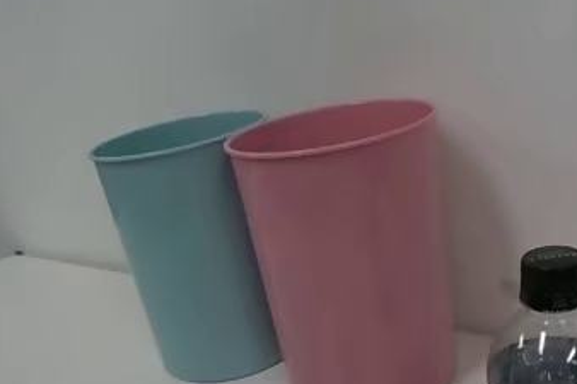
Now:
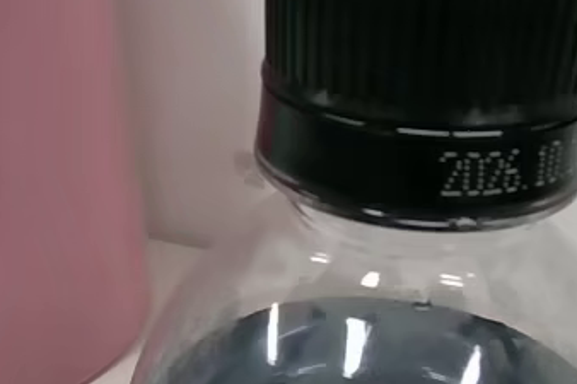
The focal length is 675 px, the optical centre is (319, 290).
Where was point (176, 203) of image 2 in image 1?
[469, 309]
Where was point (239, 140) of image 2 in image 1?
[505, 274]
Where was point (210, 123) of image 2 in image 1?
[489, 266]
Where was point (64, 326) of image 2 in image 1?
[423, 369]
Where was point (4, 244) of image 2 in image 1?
[403, 329]
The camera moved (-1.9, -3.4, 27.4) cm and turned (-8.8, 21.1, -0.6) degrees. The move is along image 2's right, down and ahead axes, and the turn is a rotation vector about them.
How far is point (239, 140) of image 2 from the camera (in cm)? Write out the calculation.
In image 1: (505, 274)
Lens distortion: small
With the camera's turn undone = (505, 274) rotated by (8.8, -21.1, 0.6) degrees = (253, 171)
Disparity in y = 171 - 140 = 31 px
Pixels from centre = 171 - 290 = -119 px
Depth = (focal length * move down - pixels from centre * move ahead) / disparity = (675 * (-3.4) - (-119) * 27.4) / 31 = (-2295 - (-3260.6)) / 31 = 965.6 / 31 = 31.1 cm
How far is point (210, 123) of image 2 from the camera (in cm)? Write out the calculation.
In image 1: (489, 266)
Lens distortion: small
With the camera's turn undone = (489, 266) rotated by (8.8, -21.1, 0.6) degrees = (238, 162)
Disparity in y = 162 - 123 = 39 px
Pixels from centre = 162 - 290 = -128 px
Depth = (focal length * move down - pixels from centre * move ahead) / disparity = (675 * (-3.4) - (-128) * 27.4) / 39 = (-2295 - (-3507.2)) / 39 = 1212.2 / 39 = 31.1 cm
